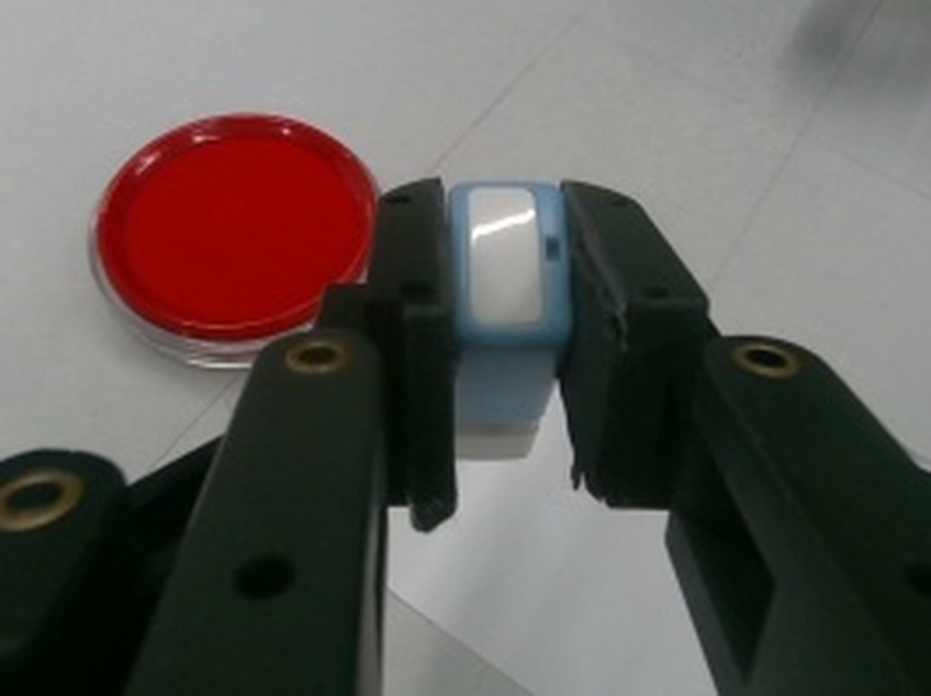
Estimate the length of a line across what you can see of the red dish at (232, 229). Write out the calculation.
True size ≈ 7.6 cm
Opposite edges: (127, 314), (339, 142)
Size in the image = √((339 − 127)² + (314 − 142)²) = 273 px
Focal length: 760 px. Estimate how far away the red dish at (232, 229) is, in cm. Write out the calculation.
Distance = focal length × true size ÷ size in the image = 760 × 7.6 ÷ 273 = 21.2 cm
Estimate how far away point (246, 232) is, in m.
0.207
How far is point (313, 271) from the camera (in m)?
0.201
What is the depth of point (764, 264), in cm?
23.2
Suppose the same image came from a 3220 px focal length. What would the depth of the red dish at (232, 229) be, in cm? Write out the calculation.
Distance = focal length × true size ÷ size in the image = 3220 × 7.6 ÷ 273 = 89.6 cm
